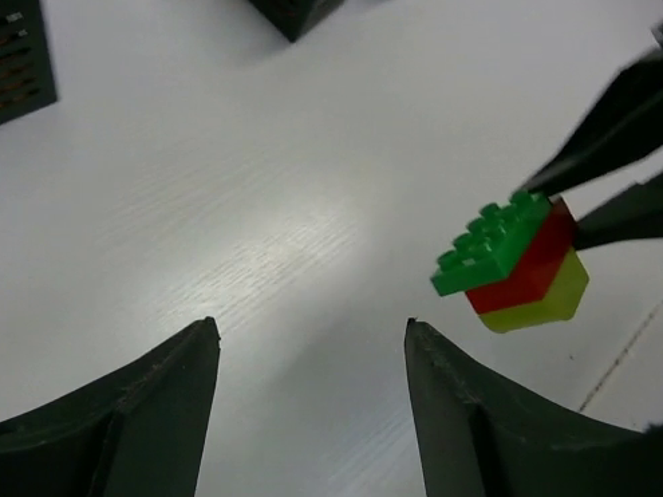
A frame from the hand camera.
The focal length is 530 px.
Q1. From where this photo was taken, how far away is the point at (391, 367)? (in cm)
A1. ~36.9 centimeters

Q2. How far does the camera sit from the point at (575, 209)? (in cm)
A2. ~48.7 centimeters

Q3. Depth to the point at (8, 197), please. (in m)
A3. ~0.310 meters

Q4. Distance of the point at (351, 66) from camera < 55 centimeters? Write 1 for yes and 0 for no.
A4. 1

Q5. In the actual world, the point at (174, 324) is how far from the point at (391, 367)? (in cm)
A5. ~15.2 centimeters

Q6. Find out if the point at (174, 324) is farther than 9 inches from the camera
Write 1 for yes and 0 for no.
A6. 1

